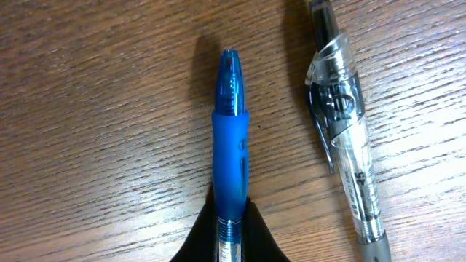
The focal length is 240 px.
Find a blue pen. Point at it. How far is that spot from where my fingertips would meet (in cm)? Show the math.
Where the fingertips would meet: at (231, 215), depth ≈ 9.5 cm
Blue pen: at (230, 115), depth ≈ 7.0 cm
Ahead = object depth - fingertip depth = 7.0 - 9.5 = -2.5 cm
Right of the fingertips ≈ 0.0 cm
Down from the fingertips ≈ -3.8 cm
Straight-line distance = sqrt(ahead^2 + right^2 + down^2) = sqrt((-2.5)^2 + 0.0^2 + (-3.8)^2) = 4.5 cm
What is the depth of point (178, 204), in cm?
9.7
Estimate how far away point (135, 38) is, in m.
0.068
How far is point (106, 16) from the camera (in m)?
0.065
